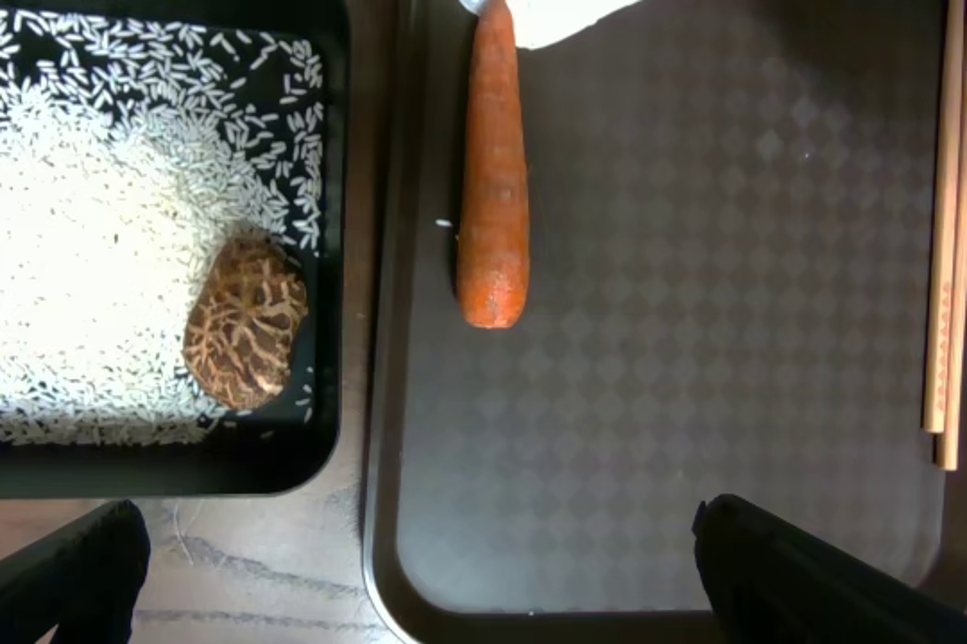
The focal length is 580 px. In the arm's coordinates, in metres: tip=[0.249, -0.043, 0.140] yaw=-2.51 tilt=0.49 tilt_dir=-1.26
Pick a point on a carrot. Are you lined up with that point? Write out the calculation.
Carrot: at (496, 213)
Where the gripper would land: (361, 405)
Error right in the picture ≈ 0.049 m
Error up in the picture ≈ 0.077 m
Picture right, in the arm's axes = (cos(yaw), sin(yaw)) = (cos(-2.51), sin(-2.51)) = (-0.807, -0.590)
Picture up, in the arm's axes = (-sin(yaw), cos(yaw)) = (0.590, -0.807)
Move = error right × picture right + error up × picture up = 0.049 × (-0.807, -0.590) + 0.077 × (0.590, -0.807) = (0.006, -0.091) m
Goal = tip + move = (0.249, -0.043) + (0.006, -0.091) = (0.255, -0.134) m
Distance to move = √(0.006² + (-0.091)²) = 0.091 m
Lined up (within 0.02 m)? 0.091 ≥ 0.02, so no
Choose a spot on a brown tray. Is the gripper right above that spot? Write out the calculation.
Brown tray: at (702, 372)
Where the gripper would land: (361, 405)
Error right in the picture ≈ 0.155 m
Error up in the picture ≈ 0.013 m
Picture right, in the arm's axes = (cos(yaw), sin(yaw)) = (cos(-2.51), sin(-2.51)) = (-0.807, -0.590)
Picture up, in the arm's axes = (-sin(yaw), cos(yaw)) = (0.590, -0.807)
Move = error right × picture right + error up × picture up = 0.155 × (-0.807, -0.590) + 0.013 × (0.590, -0.807) = (-0.117, -0.102) m
Goal = tip + move = (0.249, -0.043) + (-0.117, -0.102) = (0.132, -0.145) m
Distance to move = √((-0.117)² + (-0.102)²) = 0.155 m
Lined up (within 0.02 m)? 0.155 ≥ 0.02, so no
